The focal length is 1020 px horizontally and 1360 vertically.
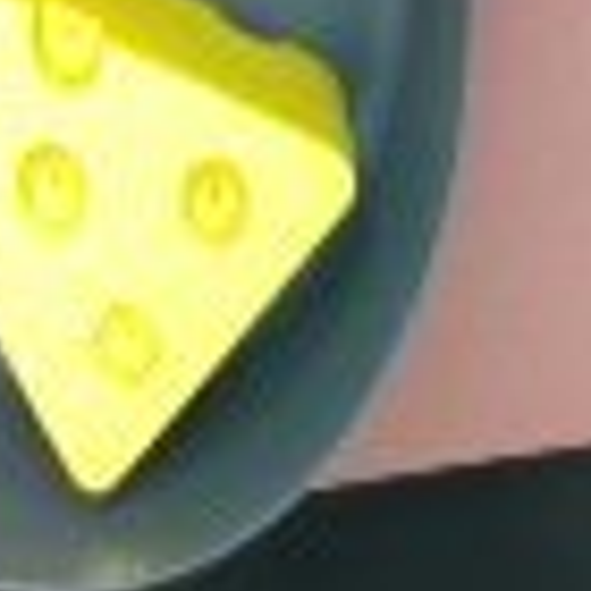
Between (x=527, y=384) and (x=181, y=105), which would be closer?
(x=181, y=105)

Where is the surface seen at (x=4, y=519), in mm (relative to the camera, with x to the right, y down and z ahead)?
(-46, 26, 161)

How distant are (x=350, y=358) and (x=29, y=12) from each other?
0.192 feet

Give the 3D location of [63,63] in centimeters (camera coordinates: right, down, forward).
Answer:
(-3.3, -2.4, 14.4)

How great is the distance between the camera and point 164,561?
0.155 m

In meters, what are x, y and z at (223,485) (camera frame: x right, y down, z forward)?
(-0.011, 0.022, 0.158)

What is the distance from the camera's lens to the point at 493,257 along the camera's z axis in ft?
0.630

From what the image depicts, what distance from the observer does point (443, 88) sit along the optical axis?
0.467 ft

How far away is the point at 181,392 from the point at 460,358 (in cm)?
6.4

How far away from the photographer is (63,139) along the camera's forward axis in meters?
0.145

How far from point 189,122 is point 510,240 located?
0.072 metres

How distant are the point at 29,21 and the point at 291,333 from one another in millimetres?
54

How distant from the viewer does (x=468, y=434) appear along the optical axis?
20.2 cm

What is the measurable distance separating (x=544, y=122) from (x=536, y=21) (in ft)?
0.045

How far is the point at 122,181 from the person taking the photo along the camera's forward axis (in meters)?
0.147

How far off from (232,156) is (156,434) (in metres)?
0.041

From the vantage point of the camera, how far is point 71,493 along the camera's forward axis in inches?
6.50

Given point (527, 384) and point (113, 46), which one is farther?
point (527, 384)

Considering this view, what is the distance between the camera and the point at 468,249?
19.1cm

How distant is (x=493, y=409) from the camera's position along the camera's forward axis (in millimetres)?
200
